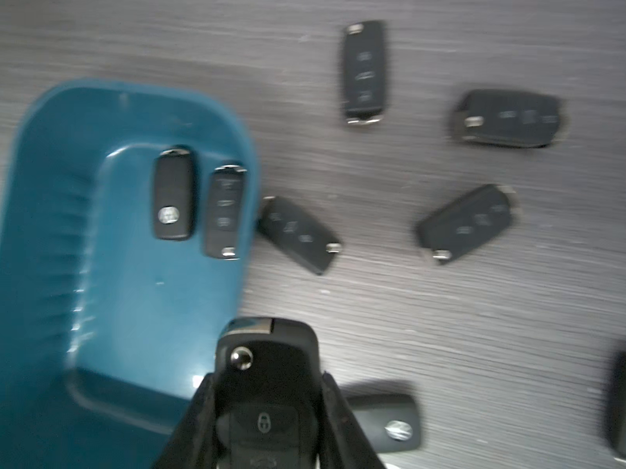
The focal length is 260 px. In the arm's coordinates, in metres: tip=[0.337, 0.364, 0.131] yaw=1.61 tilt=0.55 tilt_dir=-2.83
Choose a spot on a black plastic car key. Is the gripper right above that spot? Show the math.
Black plastic car key: at (267, 352)
Where the gripper would land: (278, 385)
Error right in the picture ≈ 0.000 m
Error up in the picture ≈ 0.018 m
Picture right, in the arm's axes = (cos(yaw), sin(yaw)) = (cos(1.61), sin(1.61)) = (-0.039, 0.999)
Picture up, in the arm's axes = (-sin(yaw), cos(yaw)) = (-0.999, -0.039)
Move = error right · picture right + error up · picture up = 0.000 · (-0.039, 0.999) + 0.018 · (-0.999, -0.039) = (-0.018, -0.001) m
New position = tip + move = (0.337, 0.364) + (-0.018, -0.001) = (0.319, 0.363) m
Distance to move = √((-0.018)² + (-0.001)²) = 0.018 m
Lined up (within 0.02 m)? 0.018 < 0.02, so yes
